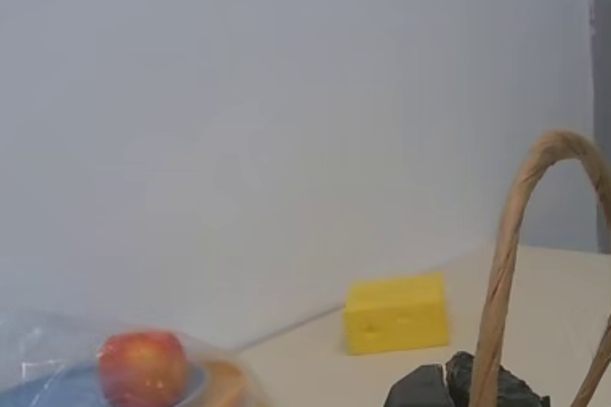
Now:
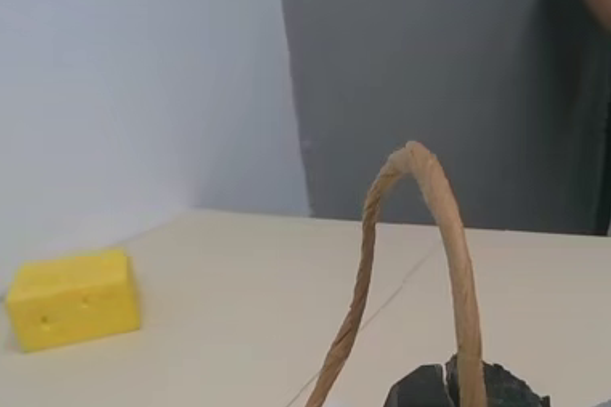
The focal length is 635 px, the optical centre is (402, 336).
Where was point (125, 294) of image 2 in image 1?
[439, 311]
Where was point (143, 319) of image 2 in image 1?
[450, 336]
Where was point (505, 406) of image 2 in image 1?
on the gripper
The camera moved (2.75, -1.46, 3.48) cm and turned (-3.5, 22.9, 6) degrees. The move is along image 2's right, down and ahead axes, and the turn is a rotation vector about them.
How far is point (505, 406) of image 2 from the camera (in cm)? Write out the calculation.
Same point in image 1: it moves with the camera, so can't triangulate
Estimated depth ≈ 7.5 cm
